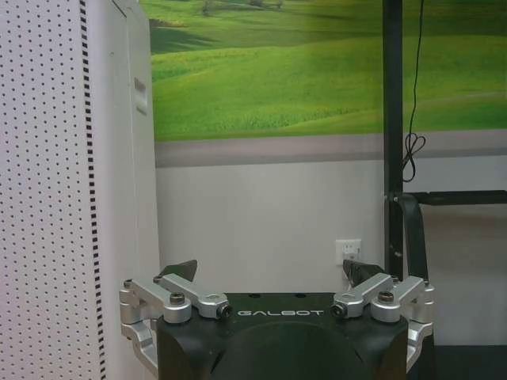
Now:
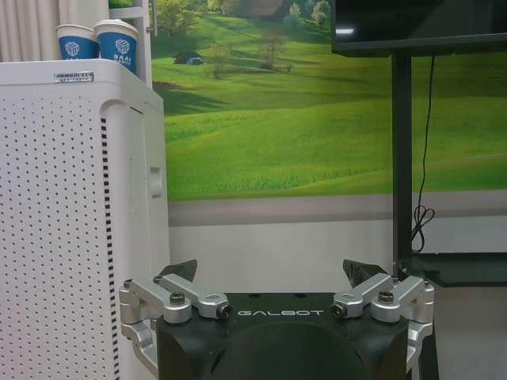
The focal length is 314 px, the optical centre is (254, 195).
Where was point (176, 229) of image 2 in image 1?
[163, 171]
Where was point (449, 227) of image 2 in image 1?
[440, 167]
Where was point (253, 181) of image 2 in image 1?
[242, 121]
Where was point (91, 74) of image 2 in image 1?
out of view
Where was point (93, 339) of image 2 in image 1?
[72, 235]
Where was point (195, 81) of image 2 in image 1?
[183, 18]
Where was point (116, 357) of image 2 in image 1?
[95, 255]
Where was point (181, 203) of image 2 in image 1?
[168, 143]
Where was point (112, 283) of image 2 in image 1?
[91, 176]
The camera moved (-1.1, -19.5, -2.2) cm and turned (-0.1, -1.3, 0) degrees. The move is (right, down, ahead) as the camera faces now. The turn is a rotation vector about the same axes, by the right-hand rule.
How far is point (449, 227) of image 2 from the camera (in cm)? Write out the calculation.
Same point in image 1: (440, 167)
Lens distortion: small
Without the rotation = (440, 167) rotated by (0.1, 1.3, 0) degrees = (450, 166)
Parallax in y = 166 - 227 = -61 px
Pixels from centre = 166 - 195 = -29 px
Depth = (focal length * move down - pixels from centre * move ahead) / parallax = (314 * (-19.5) - (-29) * (-2.2)) / (-61) = (-6123 - 63.8) / (-61) = -6186.8 / (-61) = 101.4 cm
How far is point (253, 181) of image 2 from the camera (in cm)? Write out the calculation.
Same point in image 1: (242, 121)
Lens distortion: small
Without the rotation = (242, 121) rotated by (0.1, 1.3, 0) degrees = (249, 120)
Parallax in y = 120 - 181 = -61 px
Pixels from centre = 120 - 195 = -75 px
Depth = (focal length * move down - pixels from centre * move ahead) / parallax = (314 * (-19.5) - (-75) * (-2.2)) / (-61) = (-6123 - 165) / (-61) = -6288 / (-61) = 103.1 cm
